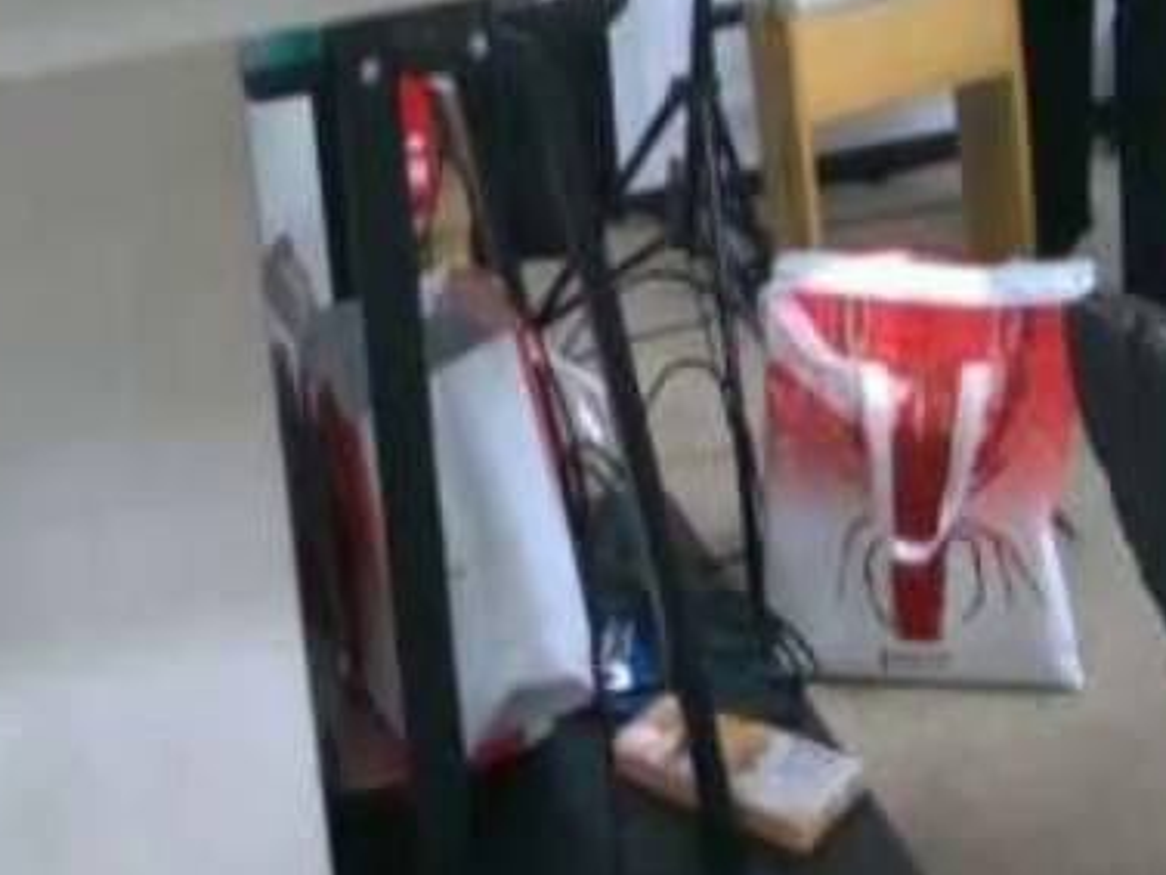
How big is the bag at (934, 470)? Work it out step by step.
True size ≈ 25.9 cm
Endpoints: (765, 468), (1062, 472)
Apparent size = √((1062 − 765)² + (472 − 468)²) = 297 px
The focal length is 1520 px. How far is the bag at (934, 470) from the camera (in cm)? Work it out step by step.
Distance from the camera = focal length × true size ÷ apparent size = 1520 × 25.9 ÷ 297 = 132.6 cm
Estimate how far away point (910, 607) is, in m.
1.404
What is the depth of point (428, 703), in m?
1.064
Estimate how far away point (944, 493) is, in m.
1.366
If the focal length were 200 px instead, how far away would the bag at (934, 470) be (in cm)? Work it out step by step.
Distance from the camera = focal length × true size ÷ apparent size = 200 × 25.9 ÷ 297 = 17.4 cm
